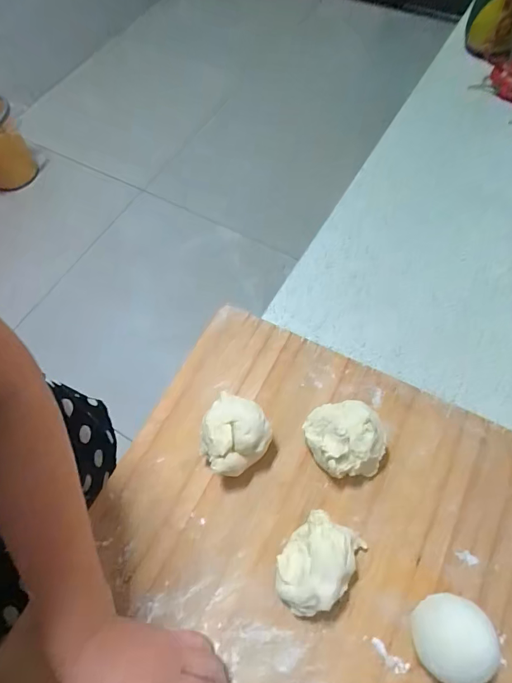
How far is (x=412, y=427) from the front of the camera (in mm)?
424

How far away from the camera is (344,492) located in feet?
1.314

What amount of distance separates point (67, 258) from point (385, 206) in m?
1.756

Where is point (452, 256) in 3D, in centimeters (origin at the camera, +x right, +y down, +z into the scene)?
(25.7, -11.1, 53.4)

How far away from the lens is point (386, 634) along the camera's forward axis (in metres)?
0.348

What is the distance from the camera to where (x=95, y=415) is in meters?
0.631

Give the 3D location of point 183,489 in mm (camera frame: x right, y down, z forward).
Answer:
(-72, 148, 408)

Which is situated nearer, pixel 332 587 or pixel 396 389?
pixel 332 587

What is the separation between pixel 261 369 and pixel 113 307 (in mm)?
1577

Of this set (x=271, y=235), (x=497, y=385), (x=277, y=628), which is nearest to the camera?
(x=277, y=628)

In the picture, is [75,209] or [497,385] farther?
[75,209]

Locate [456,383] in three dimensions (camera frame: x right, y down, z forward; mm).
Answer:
(228, 47, 464)

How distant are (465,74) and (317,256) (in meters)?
0.448

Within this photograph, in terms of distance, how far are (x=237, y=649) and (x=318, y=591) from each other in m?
0.093

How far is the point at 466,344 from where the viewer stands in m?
0.485

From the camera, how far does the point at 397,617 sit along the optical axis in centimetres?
35.3

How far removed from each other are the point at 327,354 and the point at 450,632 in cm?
26.6

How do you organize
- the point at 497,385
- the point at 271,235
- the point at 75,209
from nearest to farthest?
the point at 497,385
the point at 271,235
the point at 75,209

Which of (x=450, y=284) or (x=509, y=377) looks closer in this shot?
(x=509, y=377)

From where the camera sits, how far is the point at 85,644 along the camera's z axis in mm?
288

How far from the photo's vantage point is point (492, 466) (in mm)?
400

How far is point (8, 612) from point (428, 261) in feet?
2.210

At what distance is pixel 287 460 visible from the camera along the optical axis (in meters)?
0.416
